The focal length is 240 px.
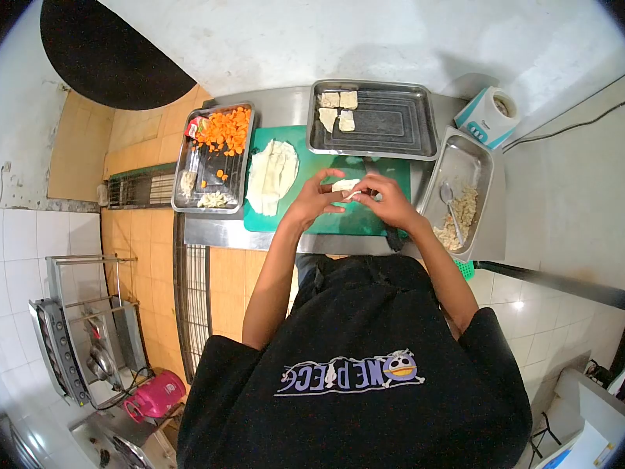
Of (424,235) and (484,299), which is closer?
(424,235)

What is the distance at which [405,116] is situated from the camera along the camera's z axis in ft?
1.910

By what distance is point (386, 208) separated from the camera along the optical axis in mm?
443

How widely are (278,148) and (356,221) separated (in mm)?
289

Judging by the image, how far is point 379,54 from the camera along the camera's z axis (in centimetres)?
44.6

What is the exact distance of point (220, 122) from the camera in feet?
2.160

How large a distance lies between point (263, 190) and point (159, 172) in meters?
1.597

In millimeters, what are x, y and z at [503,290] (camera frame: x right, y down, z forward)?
(1329, 384, 1244)

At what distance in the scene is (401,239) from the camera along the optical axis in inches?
21.95

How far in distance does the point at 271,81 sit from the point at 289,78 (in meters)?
0.058

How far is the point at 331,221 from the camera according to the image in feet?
1.982

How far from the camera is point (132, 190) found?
5.467 feet

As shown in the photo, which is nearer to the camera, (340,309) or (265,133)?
(340,309)

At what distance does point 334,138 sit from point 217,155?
357 millimetres

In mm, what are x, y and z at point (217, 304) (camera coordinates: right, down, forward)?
(-664, 483, 1522)

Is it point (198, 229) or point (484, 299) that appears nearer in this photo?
point (198, 229)

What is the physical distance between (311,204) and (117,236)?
221.0 centimetres

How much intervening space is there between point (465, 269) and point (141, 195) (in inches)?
94.67

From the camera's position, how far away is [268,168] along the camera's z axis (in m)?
0.630

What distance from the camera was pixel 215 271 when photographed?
152.4 centimetres

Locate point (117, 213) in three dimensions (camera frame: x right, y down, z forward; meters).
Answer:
(-1.824, -0.199, 1.679)

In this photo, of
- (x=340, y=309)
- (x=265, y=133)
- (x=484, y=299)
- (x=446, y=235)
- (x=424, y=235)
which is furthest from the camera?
(x=484, y=299)

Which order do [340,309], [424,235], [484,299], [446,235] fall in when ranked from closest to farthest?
[340,309] < [424,235] < [446,235] < [484,299]
